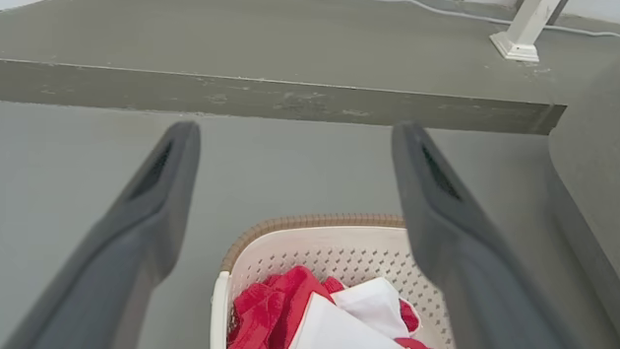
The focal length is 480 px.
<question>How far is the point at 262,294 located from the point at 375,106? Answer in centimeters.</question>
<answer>39.3cm</answer>
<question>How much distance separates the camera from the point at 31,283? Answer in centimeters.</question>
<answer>51.4cm</answer>
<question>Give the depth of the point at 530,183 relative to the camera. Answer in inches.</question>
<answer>31.1in</answer>
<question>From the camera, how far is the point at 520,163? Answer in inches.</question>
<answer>32.3in</answer>
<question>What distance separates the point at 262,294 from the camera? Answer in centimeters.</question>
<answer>49.0cm</answer>
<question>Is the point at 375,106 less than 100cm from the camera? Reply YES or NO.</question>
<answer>YES</answer>
